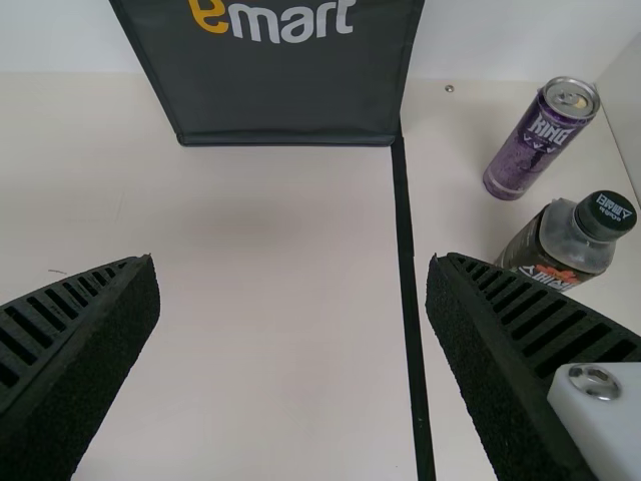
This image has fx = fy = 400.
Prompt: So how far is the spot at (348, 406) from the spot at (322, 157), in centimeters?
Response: 30.8

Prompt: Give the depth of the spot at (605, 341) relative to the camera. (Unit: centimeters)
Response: 7.2

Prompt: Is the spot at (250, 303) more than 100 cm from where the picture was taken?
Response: no

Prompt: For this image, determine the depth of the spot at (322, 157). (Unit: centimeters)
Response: 52.7

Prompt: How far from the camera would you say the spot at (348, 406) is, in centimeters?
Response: 39.7

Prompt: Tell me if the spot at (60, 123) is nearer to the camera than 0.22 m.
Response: no

